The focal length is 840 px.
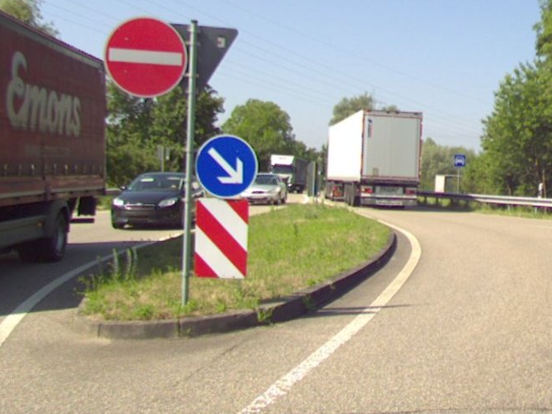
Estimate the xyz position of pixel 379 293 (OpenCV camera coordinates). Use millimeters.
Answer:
(1290, 1024, 10312)

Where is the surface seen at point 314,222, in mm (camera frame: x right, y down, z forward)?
(1124, 398, 23327)

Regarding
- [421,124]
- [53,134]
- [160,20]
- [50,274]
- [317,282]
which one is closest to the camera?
[160,20]

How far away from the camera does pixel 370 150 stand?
33.4m

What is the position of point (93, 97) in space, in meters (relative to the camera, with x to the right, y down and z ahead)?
(-3.40, -2.08, 17.16)

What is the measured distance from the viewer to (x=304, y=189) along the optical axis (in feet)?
26.9

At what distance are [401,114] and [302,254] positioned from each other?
2038cm

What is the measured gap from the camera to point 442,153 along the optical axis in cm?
3323

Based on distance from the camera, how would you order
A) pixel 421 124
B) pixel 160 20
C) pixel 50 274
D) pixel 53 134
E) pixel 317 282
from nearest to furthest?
pixel 160 20 < pixel 317 282 < pixel 50 274 < pixel 53 134 < pixel 421 124

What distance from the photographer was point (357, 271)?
11310 millimetres

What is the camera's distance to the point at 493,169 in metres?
45.5

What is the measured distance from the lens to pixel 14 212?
15340 mm

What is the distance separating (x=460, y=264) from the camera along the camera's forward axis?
13664 millimetres

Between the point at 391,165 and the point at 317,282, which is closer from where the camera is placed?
the point at 317,282

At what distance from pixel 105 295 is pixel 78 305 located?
88 cm

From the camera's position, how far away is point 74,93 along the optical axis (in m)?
15.8

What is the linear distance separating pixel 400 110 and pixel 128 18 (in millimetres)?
25719

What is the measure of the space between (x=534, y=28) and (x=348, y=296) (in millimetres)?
39540

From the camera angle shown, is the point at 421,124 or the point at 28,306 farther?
the point at 421,124

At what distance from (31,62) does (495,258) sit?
815 centimetres

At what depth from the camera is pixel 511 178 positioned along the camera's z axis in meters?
48.9

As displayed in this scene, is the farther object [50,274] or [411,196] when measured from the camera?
[411,196]

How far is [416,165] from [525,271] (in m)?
21.3
